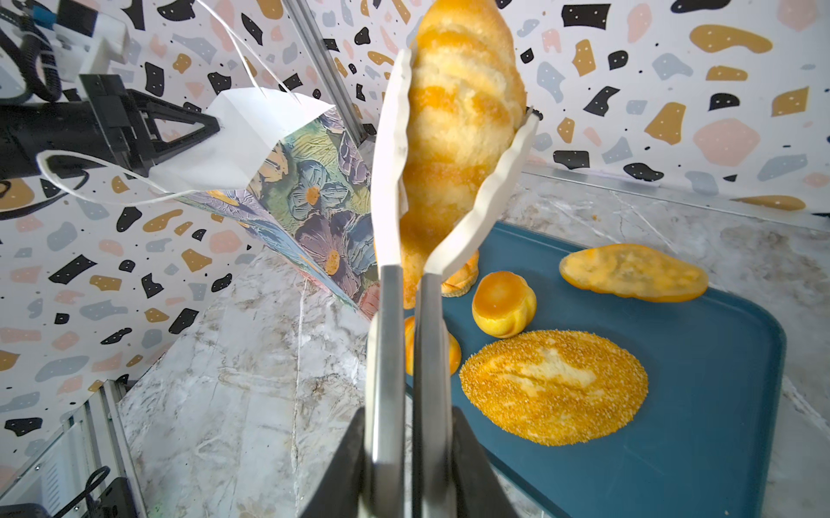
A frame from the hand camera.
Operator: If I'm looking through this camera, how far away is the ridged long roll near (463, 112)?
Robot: 13 centimeters, roughly.
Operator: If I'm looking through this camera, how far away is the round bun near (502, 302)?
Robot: 33 centimeters, roughly.
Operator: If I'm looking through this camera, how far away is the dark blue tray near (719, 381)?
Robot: 28 centimeters, roughly.
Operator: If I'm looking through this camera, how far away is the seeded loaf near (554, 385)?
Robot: 26 centimeters, roughly.
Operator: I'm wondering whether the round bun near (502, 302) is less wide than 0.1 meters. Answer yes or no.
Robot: Yes.
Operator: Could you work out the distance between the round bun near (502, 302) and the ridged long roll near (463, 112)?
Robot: 24 centimeters
